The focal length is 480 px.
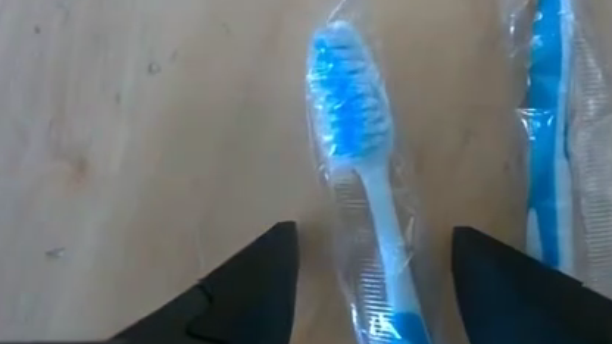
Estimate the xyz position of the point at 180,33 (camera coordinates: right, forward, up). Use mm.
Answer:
(-28, 109, 32)

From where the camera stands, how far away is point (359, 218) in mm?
105

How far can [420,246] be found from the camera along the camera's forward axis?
0.106 m

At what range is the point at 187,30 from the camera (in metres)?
0.109

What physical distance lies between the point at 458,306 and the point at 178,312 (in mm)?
64

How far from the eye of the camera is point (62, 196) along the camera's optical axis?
0.110 metres

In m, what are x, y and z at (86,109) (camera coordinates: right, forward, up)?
(-0.049, 0.110, 0.014)

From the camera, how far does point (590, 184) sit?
104 millimetres

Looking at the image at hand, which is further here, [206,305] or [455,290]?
[455,290]

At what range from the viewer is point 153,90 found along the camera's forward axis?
4.29 inches

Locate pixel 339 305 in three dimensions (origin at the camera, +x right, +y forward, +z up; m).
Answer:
(0.008, 0.107, -0.030)

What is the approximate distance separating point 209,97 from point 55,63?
0.036m

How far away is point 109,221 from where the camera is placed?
0.109 meters

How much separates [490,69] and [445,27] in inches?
0.56

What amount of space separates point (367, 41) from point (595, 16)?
53mm

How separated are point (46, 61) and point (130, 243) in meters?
0.046

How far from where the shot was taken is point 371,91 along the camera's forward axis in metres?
0.101

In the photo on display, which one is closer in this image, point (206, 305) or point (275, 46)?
point (206, 305)

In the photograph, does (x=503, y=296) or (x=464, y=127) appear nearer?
(x=503, y=296)

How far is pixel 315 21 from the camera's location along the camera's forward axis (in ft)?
0.352

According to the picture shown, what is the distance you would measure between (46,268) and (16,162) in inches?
0.98
